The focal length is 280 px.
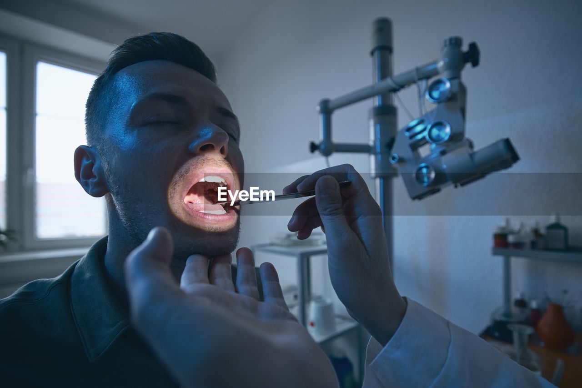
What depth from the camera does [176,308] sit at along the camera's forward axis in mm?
227

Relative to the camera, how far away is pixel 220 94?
525mm

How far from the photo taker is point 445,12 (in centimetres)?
114

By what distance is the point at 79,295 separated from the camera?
52cm

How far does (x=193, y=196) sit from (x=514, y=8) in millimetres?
1265

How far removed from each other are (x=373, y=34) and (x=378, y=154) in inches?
14.9

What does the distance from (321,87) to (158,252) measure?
1467mm

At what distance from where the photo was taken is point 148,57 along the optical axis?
0.51 meters

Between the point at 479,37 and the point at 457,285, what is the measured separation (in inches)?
37.8

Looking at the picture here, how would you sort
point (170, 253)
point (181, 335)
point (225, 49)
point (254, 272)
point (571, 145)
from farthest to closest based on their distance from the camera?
point (571, 145)
point (225, 49)
point (254, 272)
point (170, 253)
point (181, 335)

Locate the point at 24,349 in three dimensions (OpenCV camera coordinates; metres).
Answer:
(-0.43, 0.25, 0.45)

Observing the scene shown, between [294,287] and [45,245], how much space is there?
3.59ft

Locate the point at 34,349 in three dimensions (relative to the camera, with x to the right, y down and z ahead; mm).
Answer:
(-412, 250, 447)

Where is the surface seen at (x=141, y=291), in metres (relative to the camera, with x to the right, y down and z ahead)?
(-0.12, 0.08, 0.23)

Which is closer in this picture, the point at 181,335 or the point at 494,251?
the point at 181,335

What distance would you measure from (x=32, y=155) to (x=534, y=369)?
4.44 ft

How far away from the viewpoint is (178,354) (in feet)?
0.71

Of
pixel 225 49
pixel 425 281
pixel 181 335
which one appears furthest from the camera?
pixel 425 281

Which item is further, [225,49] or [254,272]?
[225,49]

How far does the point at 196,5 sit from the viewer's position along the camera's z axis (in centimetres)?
54

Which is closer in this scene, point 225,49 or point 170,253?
point 170,253

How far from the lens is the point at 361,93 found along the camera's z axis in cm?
85

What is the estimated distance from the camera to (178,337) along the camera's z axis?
0.72 ft
